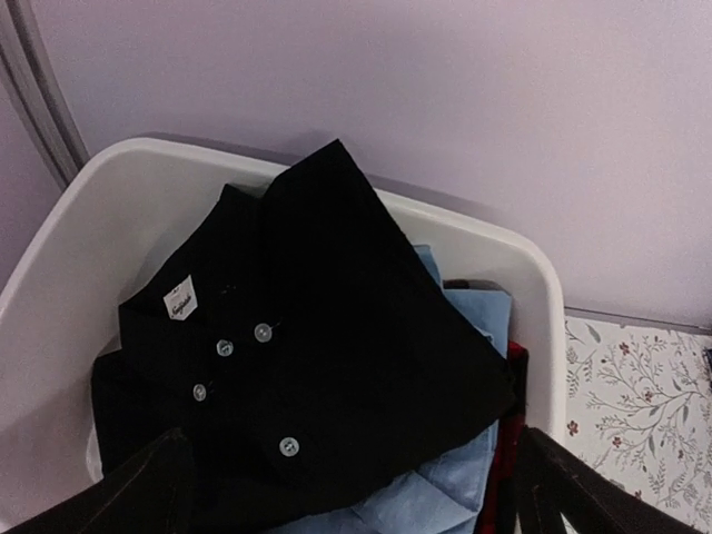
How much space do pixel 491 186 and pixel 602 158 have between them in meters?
0.094

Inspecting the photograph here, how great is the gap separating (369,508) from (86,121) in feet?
1.207

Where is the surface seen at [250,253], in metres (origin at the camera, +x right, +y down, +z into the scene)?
(-0.062, -0.005, 0.227)

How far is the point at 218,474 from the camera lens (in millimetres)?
197

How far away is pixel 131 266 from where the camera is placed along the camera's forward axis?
29.6 cm

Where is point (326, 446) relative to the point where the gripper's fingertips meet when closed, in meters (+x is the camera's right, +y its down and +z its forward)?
(-0.015, 0.055, 0.108)

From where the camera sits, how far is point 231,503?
18.6 cm

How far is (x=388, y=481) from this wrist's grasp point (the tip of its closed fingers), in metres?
0.132

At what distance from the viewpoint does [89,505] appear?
0.169 feet

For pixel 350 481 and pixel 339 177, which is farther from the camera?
pixel 339 177

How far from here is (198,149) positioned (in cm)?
24.5

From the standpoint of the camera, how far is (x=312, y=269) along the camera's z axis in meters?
0.225

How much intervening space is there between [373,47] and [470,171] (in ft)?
0.402

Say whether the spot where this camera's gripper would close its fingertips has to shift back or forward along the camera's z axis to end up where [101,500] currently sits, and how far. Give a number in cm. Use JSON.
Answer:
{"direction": "back", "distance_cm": 4.0}

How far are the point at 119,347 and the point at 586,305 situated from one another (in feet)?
1.726

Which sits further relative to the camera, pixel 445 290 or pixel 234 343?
pixel 445 290

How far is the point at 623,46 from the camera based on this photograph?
0.533 ft

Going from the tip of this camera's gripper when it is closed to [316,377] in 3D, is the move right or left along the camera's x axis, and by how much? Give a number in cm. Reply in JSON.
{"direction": "left", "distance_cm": 2.2}

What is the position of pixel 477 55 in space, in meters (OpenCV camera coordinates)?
(0.074, -0.122, 0.193)

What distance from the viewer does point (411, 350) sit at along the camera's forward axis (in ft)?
0.703

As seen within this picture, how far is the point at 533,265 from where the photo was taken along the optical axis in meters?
0.237

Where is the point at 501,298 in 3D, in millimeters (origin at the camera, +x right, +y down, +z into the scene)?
(105, 26, 255)

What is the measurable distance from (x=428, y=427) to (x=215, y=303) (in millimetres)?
155

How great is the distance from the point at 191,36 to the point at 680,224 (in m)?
0.444

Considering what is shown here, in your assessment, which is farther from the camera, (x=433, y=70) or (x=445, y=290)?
(x=445, y=290)
